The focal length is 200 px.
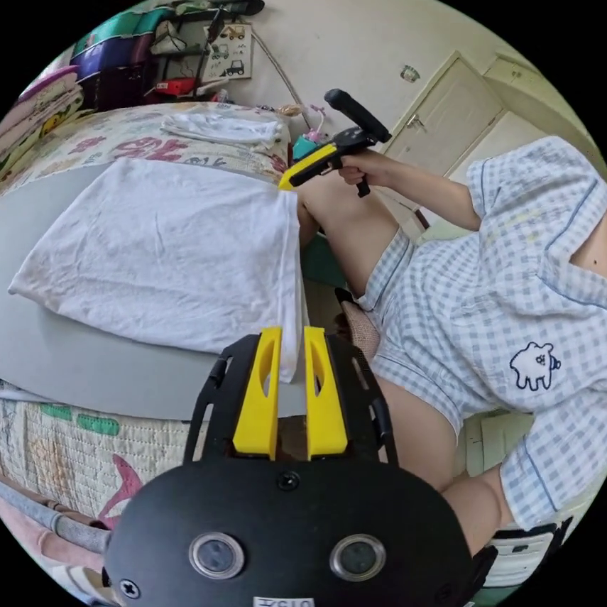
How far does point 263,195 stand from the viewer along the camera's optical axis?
33.2 centimetres

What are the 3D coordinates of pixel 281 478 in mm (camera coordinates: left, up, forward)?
(6, -48, 42)

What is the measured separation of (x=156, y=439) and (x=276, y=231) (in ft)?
0.994

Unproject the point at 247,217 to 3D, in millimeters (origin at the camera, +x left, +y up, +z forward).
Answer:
(85, 134, 287)

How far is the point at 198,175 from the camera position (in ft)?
0.977

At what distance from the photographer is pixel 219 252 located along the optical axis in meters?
0.235

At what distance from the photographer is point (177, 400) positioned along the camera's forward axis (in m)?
0.137

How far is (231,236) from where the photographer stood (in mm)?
256

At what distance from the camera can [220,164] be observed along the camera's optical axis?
358 millimetres

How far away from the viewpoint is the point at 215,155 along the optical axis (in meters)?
0.380

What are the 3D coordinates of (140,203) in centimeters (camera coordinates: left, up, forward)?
(24.2, 16.1, 22.0)

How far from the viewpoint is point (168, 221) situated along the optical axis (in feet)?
0.732

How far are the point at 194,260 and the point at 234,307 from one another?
78 mm

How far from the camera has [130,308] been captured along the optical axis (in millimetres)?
153

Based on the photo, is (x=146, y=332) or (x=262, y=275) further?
(x=262, y=275)

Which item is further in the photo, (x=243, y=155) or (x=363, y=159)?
(x=243, y=155)

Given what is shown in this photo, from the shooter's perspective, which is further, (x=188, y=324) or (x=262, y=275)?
(x=262, y=275)

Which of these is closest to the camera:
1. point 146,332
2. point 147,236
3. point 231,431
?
point 231,431

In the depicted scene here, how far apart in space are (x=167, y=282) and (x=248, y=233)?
13.3cm

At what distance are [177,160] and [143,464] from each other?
0.519 m

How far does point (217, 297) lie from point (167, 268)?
71mm

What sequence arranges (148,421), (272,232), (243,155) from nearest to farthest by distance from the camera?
(148,421) → (272,232) → (243,155)
